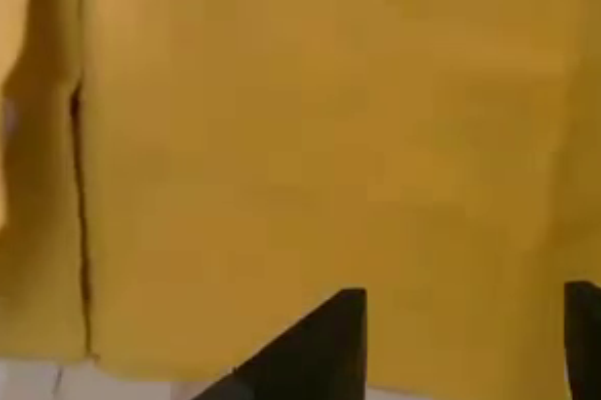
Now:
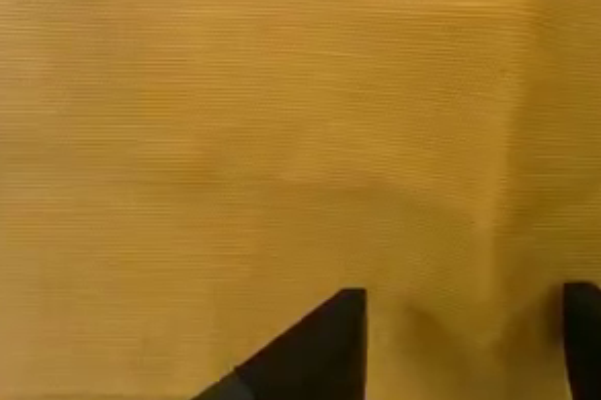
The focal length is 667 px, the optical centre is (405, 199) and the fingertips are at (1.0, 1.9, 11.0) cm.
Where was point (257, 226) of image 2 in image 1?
[346, 234]
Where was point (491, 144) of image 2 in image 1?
[537, 177]
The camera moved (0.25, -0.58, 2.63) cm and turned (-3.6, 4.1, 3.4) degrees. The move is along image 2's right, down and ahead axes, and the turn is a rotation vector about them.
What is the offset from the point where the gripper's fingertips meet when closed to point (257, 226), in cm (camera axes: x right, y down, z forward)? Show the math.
In image 1: (346, 234)
Lens distortion: small
With the camera's turn undone = (346, 234) rotated by (3.6, -4.1, -3.4) degrees = (299, 197)
Shift in x = 299 - 257 = 42 px
Pixels from centre = 299 - 405 = -106 px
Depth = (focal length · move right - pixels from centre · move ahead) / shift = (667 · 0.25 - (-106) · 2.63) / 42 = (166.75 - (-278.78)) / 42 = 445.53 / 42 = 10.6 cm
Right of the camera = (x - centre x) · depth / focal length = (257 - 405) · 10.6 / 667 = -2.4 cm
Down from the camera = (y - centre y) · depth / focal length = (226 - 199) · 10.6 / 667 = 0.4 cm
From the fingertips = (right, down, depth) - fingertips = (-2.4, 0.4, 10.6) - (1.0, 1.9, 11.0) = (-3.4, -1.5, -0.4) cm
Between the fingers? maybe
